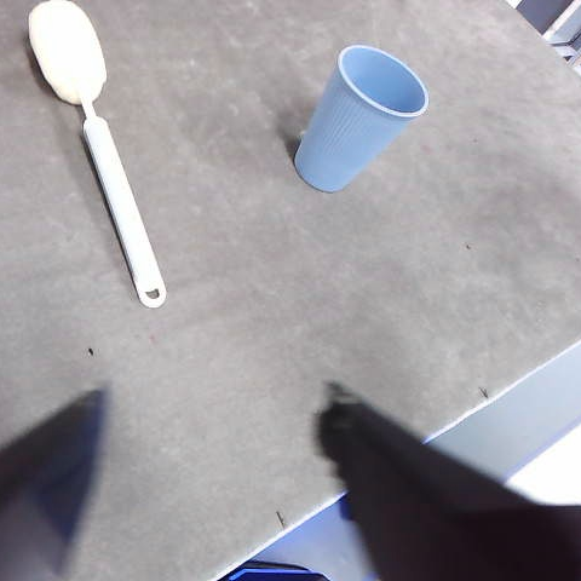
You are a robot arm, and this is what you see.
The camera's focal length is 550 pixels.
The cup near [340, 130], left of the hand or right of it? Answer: Right
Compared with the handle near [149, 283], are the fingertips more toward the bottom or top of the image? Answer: Bottom
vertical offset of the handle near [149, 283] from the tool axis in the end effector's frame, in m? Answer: Down 0.059 m
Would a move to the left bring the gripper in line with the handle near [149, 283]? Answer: Yes
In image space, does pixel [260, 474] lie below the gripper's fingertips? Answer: Yes
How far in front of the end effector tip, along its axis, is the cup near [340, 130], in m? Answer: 0.353 m
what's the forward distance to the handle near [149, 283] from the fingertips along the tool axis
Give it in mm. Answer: 250 mm
